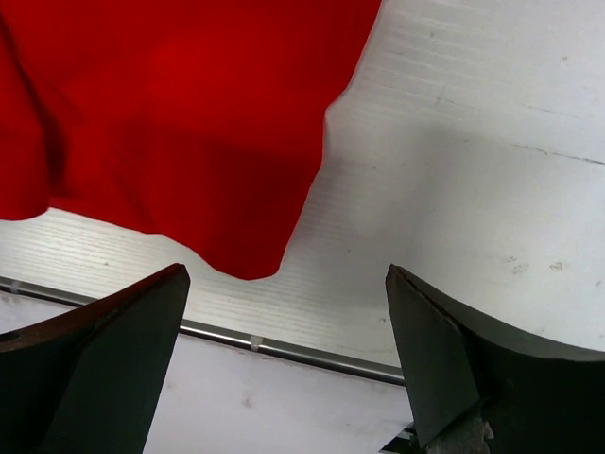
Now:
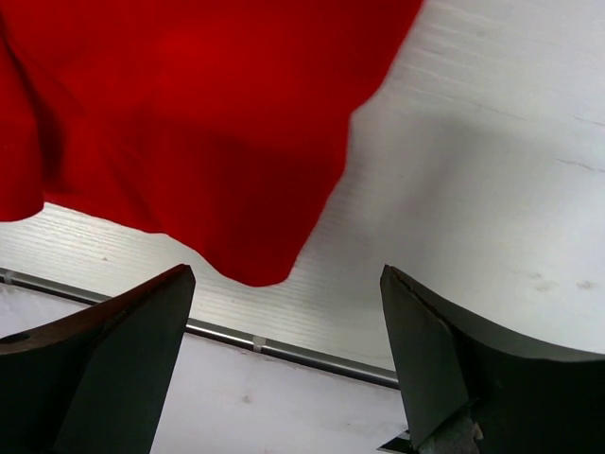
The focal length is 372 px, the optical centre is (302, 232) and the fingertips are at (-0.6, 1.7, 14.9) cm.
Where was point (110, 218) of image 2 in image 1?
[110, 220]
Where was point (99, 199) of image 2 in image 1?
[100, 202]
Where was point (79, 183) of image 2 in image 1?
[81, 187]
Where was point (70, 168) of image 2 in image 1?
[73, 174]
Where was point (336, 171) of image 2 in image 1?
[314, 166]
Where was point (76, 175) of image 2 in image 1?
[77, 180]
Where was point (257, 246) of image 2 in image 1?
[249, 242]
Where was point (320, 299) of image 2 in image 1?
[313, 294]
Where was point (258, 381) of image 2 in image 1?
[256, 381]
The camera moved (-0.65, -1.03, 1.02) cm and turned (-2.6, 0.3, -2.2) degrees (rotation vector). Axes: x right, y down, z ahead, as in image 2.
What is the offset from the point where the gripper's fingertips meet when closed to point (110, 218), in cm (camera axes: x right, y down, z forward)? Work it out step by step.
Match in image 1: (110, 220)
Lens distortion: small
Without the rotation = (110, 220) rotated by (2.6, -0.3, 2.2) degrees = (108, 196)
Shift in y = 196 - 218 = -22 px
Pixels from centre = 196 - 232 = -36 px
Depth = (focal length * move down - pixels from centre * move ahead) / shift = (372 * (-1.03) - (-36) * 1.02) / (-22) = (-383.16 - (-36.72)) / (-22) = -346.44 / (-22) = 15.7 cm
Right of the camera = (x - centre x) * depth / focal length = (110 - 302) * 15.7 / 372 = -8.1 cm
Down from the camera = (y - centre y) * depth / focal length = (218 - 232) * 15.7 / 372 = -0.6 cm
Offset = (right, down, depth) - fingertips = (-8.1, -0.6, 15.7) - (-0.6, 1.7, 14.9) = (-7.5, -2.3, 0.8) cm
Would closing now pinch that exact spot? no
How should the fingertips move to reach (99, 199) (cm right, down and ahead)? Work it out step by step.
Match in image 1: (100, 202)
Lens distortion: small
Without the rotation = (100, 202) rotated by (2.6, -0.3, 2.2) degrees = (98, 177)
Shift in y = 177 - 199 = -22 px
Pixels from centre = 177 - 232 = -55 px
Depth = (focal length * move down - pixels from centre * move ahead) / shift = (372 * (-1.03) - (-55) * 1.02) / (-22) = (-383.16 - (-56.1)) / (-22) = -327.06 / (-22) = 14.9 cm
Right of the camera = (x - centre x) * depth / focal length = (99 - 302) * 14.9 / 372 = -8.1 cm
Down from the camera = (y - centre y) * depth / focal length = (199 - 232) * 14.9 / 372 = -1.3 cm
Offset = (right, down, depth) - fingertips = (-8.1, -1.3, 14.9) - (-0.6, 1.7, 14.9) = (-7.5, -3.0, 0.0) cm
Would closing now pinch that exact spot? no
